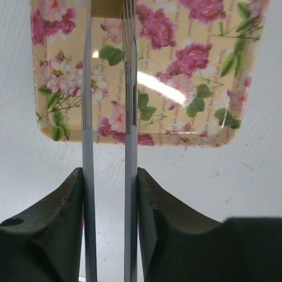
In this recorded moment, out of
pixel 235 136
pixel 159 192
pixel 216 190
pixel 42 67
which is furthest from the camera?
pixel 216 190

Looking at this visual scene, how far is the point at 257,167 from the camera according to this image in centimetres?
32.2

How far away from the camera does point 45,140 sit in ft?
0.898

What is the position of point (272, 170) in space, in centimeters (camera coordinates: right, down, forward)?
(16.0, 3.6, 32.6)

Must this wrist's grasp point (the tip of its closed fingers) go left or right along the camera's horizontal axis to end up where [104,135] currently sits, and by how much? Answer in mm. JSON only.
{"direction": "left", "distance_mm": 22}

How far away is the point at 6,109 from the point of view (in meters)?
0.256

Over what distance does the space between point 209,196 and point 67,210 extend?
269 mm

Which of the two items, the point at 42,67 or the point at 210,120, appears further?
the point at 210,120

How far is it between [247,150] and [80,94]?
0.204m

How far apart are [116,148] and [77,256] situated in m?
0.183

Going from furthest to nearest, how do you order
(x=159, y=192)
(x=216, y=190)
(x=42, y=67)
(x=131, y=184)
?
(x=216, y=190), (x=42, y=67), (x=131, y=184), (x=159, y=192)

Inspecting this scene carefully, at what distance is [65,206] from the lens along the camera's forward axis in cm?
8.7

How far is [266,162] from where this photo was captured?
0.321 metres

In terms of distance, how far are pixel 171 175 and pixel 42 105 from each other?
168 mm

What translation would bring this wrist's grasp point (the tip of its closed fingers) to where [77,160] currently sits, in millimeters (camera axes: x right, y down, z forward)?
(-56, 4, 139)

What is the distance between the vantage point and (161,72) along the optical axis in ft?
0.861

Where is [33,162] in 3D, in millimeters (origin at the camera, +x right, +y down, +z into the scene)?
(-124, 25, 280)

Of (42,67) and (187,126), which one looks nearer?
(42,67)

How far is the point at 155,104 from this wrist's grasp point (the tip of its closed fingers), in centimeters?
14.2

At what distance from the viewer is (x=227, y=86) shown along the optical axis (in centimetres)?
27.9

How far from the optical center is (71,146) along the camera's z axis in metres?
0.280

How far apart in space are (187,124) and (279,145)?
0.382 feet

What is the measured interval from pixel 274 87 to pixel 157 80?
0.129 metres

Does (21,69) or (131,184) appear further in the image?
(21,69)

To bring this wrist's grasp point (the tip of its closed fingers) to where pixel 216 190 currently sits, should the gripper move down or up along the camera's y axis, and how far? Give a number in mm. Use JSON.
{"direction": "down", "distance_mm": 42}

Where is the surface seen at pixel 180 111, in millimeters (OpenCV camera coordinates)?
(42, -32, 281)

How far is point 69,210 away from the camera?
8.9cm
